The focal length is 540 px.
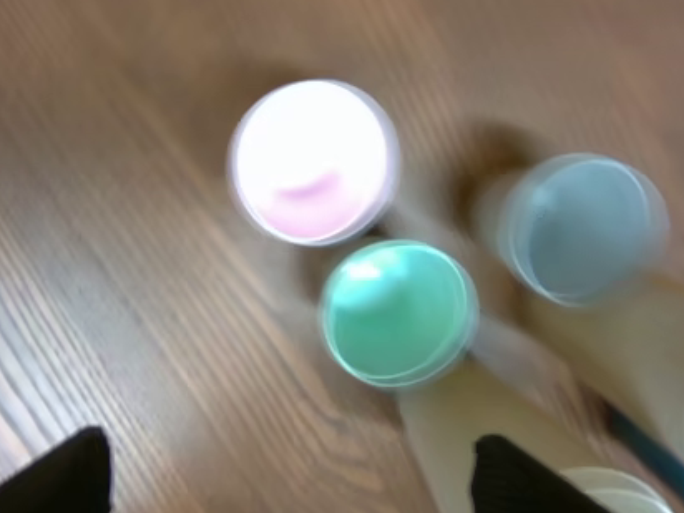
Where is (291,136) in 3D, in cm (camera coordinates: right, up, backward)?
(-3.2, 7.3, -33.0)

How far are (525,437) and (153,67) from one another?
0.952ft

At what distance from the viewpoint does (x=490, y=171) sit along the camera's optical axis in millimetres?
367

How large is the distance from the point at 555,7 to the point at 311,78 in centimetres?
16.2

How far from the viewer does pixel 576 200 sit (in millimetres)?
311

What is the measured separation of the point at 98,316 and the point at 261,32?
209mm

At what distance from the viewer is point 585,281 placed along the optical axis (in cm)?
30.7

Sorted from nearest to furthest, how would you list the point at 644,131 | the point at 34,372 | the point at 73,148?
the point at 73,148, the point at 34,372, the point at 644,131

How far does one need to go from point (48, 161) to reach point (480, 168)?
0.906ft

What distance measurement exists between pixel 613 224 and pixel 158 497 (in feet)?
1.131

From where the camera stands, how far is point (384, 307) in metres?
0.355

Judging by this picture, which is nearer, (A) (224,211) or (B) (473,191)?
(A) (224,211)

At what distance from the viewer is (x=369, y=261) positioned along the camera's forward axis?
0.355 m

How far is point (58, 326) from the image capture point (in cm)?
34.0

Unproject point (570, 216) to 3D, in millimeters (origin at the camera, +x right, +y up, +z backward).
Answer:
(130, 23, -321)

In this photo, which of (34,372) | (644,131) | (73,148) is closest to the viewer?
(73,148)

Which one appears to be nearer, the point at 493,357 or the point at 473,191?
the point at 473,191

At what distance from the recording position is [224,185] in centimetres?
34.0

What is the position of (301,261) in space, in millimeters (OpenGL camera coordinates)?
(-28, -3, -358)

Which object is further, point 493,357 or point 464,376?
point 493,357

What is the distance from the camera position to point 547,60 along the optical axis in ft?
1.179

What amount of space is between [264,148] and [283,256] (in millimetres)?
71

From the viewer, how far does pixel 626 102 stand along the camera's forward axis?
373mm
